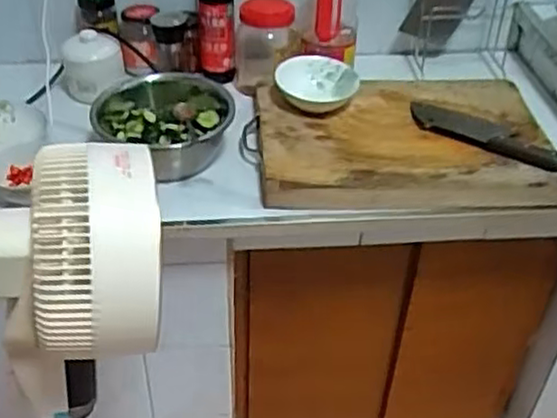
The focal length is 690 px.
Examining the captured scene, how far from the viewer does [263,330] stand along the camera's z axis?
4.166ft

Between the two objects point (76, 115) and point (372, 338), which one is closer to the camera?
point (76, 115)

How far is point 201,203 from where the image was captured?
96.0 centimetres

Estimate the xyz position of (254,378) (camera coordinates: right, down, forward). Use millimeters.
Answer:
(-47, 334, 1357)

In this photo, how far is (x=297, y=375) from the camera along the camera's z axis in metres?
1.347

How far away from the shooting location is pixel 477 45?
4.226ft

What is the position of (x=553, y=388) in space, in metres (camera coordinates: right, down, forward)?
(0.527, 0.344, 1.328)

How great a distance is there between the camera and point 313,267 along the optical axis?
1.124 m

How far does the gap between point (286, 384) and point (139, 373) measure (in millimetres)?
317

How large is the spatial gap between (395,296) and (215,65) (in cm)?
50.0

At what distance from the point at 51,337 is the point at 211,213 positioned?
0.309m

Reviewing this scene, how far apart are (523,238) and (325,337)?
15.83 inches

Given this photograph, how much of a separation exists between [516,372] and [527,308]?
0.183 m

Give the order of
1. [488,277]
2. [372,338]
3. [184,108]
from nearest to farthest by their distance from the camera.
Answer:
[184,108] → [488,277] → [372,338]

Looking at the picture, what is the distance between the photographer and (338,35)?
3.620ft

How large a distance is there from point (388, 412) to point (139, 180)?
0.924m

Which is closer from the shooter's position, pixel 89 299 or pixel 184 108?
pixel 89 299

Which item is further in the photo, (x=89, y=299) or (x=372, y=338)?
(x=372, y=338)

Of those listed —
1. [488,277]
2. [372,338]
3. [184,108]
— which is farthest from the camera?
[372,338]

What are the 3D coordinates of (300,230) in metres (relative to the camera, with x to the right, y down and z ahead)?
(0.031, 0.030, 0.963)

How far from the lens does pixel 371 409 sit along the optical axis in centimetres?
140.5

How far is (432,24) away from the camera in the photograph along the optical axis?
1.205 meters

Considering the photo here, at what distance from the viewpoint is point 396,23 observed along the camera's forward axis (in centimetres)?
119.6
